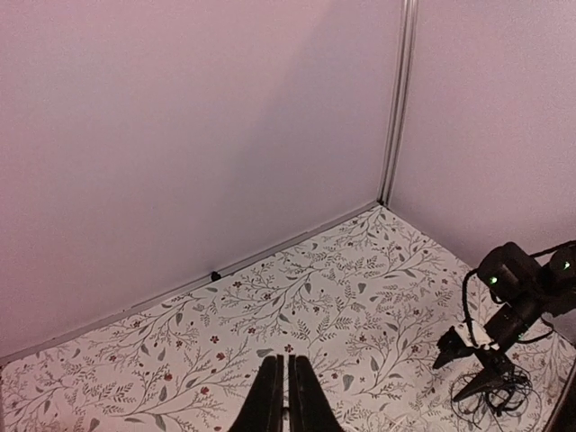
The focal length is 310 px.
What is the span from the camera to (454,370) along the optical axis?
46.4 centimetres

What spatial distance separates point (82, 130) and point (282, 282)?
0.498m

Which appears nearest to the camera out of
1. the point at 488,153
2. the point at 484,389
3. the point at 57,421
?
the point at 484,389

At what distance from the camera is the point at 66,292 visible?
49.5 centimetres

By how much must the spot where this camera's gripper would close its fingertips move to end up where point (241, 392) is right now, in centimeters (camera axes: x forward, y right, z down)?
(36.3, -7.5, 25.6)

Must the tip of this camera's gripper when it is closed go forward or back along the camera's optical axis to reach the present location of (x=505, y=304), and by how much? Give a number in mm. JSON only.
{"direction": "forward", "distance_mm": 264}

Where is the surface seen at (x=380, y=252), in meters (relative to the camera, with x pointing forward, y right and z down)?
(0.736, 0.236, 0.101)

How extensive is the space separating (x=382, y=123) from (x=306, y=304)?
51.9 centimetres

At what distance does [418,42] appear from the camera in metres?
0.654

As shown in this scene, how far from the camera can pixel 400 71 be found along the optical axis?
715 mm

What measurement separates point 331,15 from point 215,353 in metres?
0.702

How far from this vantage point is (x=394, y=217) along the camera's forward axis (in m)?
0.852

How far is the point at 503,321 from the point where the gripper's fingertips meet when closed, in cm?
41.1

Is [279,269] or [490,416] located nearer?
[490,416]

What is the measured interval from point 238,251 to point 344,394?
0.402 metres

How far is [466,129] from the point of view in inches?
25.08

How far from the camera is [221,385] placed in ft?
1.531

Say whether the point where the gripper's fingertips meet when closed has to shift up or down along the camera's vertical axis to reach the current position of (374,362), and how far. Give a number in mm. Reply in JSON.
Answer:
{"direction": "down", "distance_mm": 223}

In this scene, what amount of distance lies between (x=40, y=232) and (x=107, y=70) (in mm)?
299

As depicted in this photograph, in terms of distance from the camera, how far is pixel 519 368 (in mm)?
437

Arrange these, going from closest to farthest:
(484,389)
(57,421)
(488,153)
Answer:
(484,389) < (57,421) < (488,153)

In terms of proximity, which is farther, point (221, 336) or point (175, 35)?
point (221, 336)

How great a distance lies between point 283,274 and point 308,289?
0.071 metres

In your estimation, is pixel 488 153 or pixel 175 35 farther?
pixel 488 153

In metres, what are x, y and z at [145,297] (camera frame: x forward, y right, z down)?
(0.621, -0.314, 0.192)

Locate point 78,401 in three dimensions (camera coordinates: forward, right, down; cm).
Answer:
(40.1, -38.1, 35.1)

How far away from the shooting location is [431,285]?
641mm
